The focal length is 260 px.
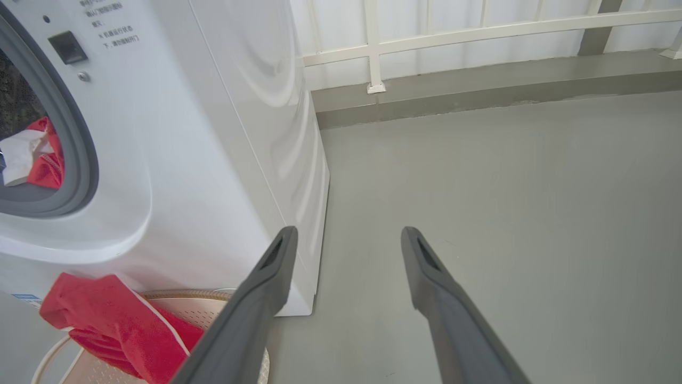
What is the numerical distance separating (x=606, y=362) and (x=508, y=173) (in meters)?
0.470

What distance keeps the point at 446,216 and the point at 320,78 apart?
0.886 m

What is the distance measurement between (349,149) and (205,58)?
0.725 meters

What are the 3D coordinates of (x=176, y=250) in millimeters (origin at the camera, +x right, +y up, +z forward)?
(-216, -49, 346)

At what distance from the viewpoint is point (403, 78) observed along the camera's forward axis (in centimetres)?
116.3

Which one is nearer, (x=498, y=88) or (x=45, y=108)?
(x=45, y=108)

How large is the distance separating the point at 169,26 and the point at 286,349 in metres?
0.471

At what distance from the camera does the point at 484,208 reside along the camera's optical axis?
0.624 meters

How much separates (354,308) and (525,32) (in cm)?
115.8

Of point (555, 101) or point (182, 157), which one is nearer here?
point (182, 157)

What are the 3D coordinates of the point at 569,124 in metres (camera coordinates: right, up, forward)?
(0.744, 0.288, 0.813)

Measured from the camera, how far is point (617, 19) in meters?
0.877

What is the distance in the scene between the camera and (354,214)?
0.684 meters

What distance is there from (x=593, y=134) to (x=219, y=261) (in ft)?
3.492

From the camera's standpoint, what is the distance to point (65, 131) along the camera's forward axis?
0.807 ft

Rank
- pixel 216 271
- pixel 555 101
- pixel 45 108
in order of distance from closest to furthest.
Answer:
1. pixel 45 108
2. pixel 216 271
3. pixel 555 101

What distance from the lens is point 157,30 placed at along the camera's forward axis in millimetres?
176

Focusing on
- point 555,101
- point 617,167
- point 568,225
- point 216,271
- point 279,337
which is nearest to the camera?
point 216,271

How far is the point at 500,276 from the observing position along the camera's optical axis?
0.495 meters

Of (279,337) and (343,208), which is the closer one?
(279,337)

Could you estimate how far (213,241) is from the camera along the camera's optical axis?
330 millimetres

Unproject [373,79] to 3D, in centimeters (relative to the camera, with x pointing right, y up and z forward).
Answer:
(14.3, 55.3, 106.7)

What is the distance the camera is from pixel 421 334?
44.4 centimetres
